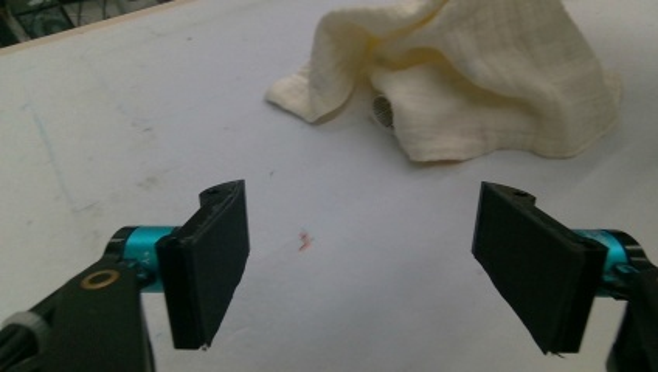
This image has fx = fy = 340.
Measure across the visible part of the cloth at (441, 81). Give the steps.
True size ≈ 26.4 cm
Edge pixels: (278, 81), (616, 81)
Apparent size = 616 − 278 = 338 px
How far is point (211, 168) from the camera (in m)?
0.216
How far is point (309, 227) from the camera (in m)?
0.184
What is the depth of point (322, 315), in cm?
15.3
